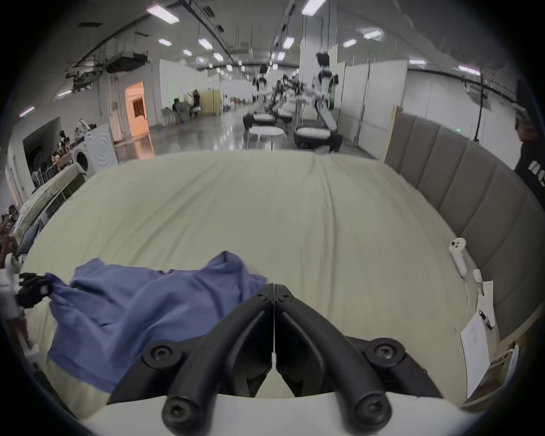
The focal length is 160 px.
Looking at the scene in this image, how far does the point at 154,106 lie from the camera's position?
4337 millimetres

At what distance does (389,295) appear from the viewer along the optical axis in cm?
22.0

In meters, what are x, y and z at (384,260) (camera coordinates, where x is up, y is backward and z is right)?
(-0.088, -0.280, 0.235)

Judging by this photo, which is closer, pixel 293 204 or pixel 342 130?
pixel 293 204

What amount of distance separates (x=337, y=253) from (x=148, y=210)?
48.7cm

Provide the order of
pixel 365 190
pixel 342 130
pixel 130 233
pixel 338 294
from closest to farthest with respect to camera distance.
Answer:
1. pixel 338 294
2. pixel 130 233
3. pixel 365 190
4. pixel 342 130

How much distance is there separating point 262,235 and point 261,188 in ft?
0.61

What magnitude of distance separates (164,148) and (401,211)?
3.79 metres

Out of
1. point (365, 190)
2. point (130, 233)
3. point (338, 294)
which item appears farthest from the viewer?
point (365, 190)

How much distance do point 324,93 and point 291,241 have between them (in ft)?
7.24

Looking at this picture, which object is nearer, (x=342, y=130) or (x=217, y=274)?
(x=217, y=274)

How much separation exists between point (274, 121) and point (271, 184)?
11.214 ft

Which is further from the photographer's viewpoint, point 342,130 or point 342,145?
point 342,130

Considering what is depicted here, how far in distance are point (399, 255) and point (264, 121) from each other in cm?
359.7

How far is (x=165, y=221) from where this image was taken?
339 mm

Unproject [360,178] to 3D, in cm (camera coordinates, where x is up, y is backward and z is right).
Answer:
(16.2, -58.0, 35.4)

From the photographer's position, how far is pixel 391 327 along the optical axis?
174mm

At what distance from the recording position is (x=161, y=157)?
0.72 m

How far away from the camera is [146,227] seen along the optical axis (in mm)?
317

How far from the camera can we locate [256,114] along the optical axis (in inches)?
123.37

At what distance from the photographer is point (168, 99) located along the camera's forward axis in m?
4.59

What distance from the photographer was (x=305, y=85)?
61.04 inches

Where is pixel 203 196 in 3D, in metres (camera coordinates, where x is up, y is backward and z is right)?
(0.063, -0.428, -0.195)
